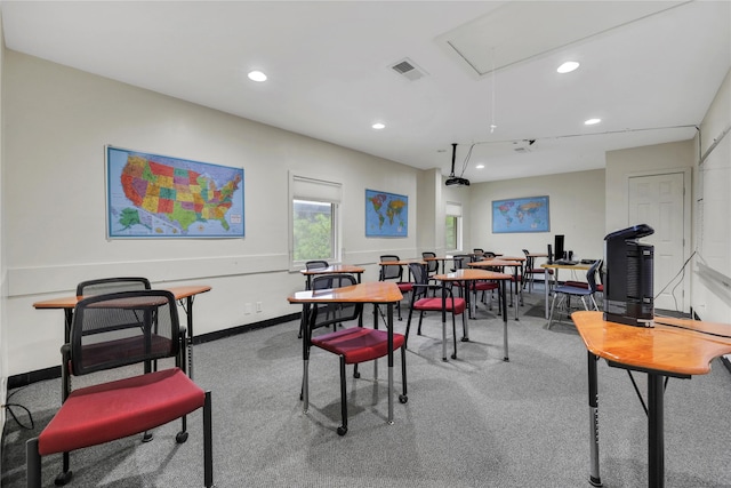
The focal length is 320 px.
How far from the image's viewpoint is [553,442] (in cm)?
190

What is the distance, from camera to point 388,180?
22.0ft

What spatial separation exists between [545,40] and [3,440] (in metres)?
4.76

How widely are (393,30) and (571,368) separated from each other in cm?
335

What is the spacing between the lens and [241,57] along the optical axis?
2.87 m

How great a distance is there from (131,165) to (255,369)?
2.47m

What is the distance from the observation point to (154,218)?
3447 mm

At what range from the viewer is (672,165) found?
17.7 ft

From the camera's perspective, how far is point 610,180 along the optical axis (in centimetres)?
593

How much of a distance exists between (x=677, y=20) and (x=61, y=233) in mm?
5422

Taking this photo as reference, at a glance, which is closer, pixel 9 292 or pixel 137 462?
pixel 137 462

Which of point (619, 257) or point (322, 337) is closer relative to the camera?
point (619, 257)

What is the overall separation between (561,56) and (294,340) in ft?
13.3

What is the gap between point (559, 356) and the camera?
10.7 feet

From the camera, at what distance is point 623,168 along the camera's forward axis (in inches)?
229

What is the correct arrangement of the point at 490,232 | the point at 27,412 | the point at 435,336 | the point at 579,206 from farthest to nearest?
the point at 490,232 > the point at 579,206 > the point at 435,336 > the point at 27,412

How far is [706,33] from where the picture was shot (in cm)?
254

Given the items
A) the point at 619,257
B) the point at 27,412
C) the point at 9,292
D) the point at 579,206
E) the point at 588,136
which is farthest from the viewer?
the point at 579,206

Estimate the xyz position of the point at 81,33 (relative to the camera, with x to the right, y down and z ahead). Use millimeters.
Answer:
(-2261, -1674, 2516)

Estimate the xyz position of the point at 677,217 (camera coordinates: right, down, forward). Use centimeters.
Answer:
(522, -44, 528)

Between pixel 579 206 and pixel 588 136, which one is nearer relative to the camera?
pixel 588 136

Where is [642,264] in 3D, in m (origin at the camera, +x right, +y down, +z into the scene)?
(1.35, 0.10, 1.54)

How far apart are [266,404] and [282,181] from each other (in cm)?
320
